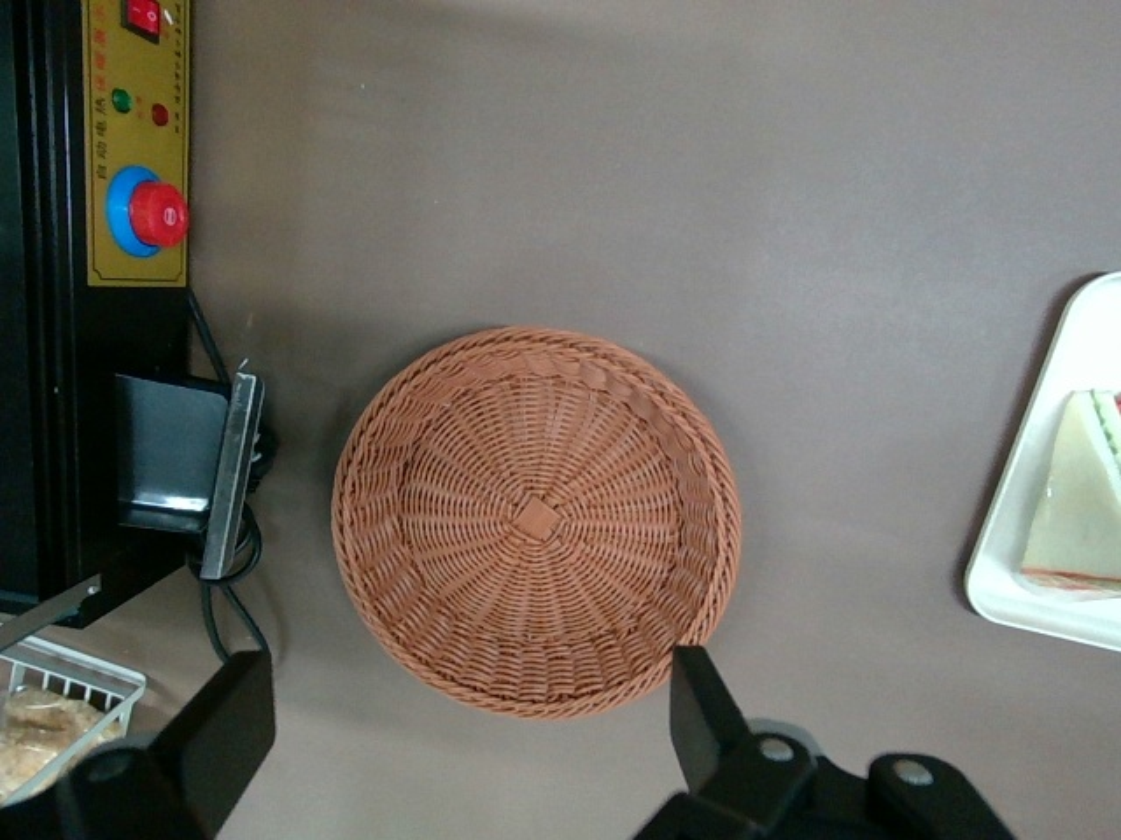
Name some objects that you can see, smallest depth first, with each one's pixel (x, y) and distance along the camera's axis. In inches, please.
1. black machine: [95, 93]; 15.5 in
2. sandwich: [1072, 546]; 18.2 in
3. white rectangular plate: [1085, 350]; 18.7 in
4. round wicker basket: [529, 522]; 20.4 in
5. white plastic basket: [112, 690]; 22.7 in

